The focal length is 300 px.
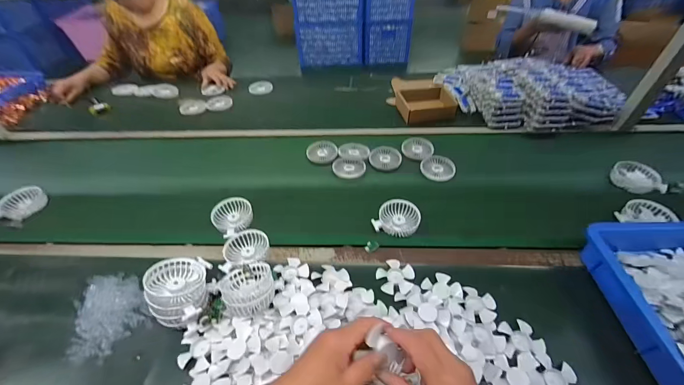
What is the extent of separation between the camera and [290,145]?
940mm

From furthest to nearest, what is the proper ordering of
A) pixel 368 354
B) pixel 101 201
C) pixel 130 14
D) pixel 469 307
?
1. pixel 130 14
2. pixel 101 201
3. pixel 469 307
4. pixel 368 354

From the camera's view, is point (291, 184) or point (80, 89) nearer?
point (291, 184)

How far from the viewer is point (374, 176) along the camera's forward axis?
88.4cm

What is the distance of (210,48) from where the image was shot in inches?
49.45

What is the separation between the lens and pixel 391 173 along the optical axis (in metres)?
0.845

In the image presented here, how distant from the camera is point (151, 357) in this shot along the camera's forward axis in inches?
19.64

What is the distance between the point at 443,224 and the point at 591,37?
1095mm

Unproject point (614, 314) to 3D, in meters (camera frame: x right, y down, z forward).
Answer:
(0.473, 0.211, 0.517)

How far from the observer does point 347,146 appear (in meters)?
0.865

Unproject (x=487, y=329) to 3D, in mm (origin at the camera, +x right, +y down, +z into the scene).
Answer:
(246, 231, 503)

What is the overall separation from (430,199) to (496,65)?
0.612m

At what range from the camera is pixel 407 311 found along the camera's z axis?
514 millimetres

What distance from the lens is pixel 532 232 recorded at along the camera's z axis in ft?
1.805

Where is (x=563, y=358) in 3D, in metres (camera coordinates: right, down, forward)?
(0.361, 0.270, 0.486)

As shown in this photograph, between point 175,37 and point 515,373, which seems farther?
point 175,37

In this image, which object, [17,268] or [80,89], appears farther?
[80,89]

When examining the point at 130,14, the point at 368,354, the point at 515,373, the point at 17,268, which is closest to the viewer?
the point at 368,354

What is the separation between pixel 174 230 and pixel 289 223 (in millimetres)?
332

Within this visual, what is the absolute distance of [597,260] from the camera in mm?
542

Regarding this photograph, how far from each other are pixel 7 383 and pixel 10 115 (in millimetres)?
990

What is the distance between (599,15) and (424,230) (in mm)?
1124
